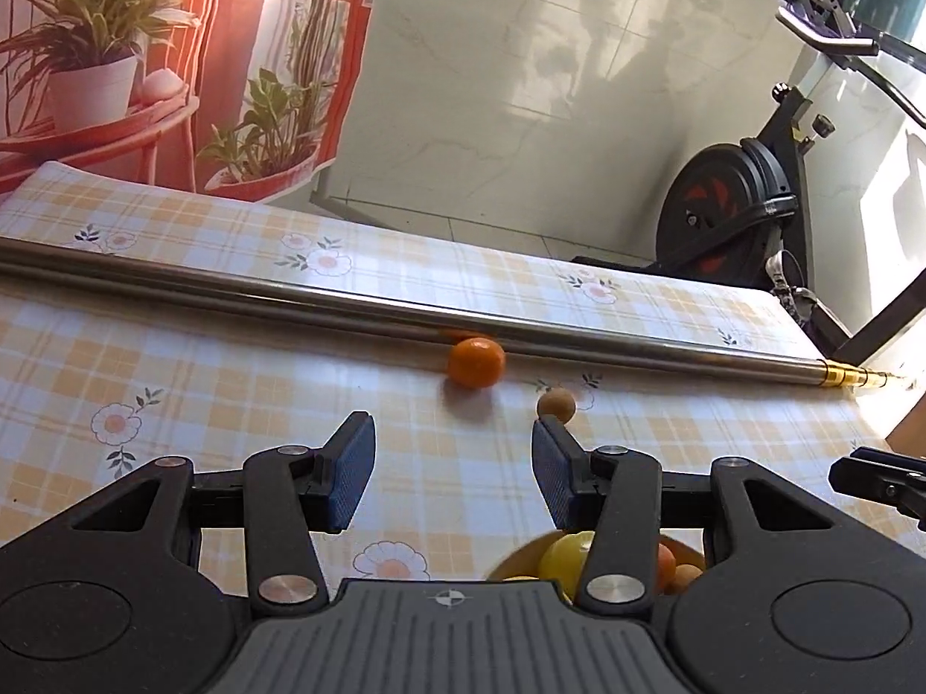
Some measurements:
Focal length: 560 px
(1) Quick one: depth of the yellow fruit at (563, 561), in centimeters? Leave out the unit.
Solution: 24.6
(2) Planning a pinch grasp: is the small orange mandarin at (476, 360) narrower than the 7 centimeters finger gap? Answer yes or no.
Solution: Yes
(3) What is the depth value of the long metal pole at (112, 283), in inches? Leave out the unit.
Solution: 13.4
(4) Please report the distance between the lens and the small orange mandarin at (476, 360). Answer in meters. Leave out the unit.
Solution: 0.376
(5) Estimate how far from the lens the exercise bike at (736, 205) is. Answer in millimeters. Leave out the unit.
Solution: 1228
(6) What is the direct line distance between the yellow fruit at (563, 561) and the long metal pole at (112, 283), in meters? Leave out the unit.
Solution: 0.338
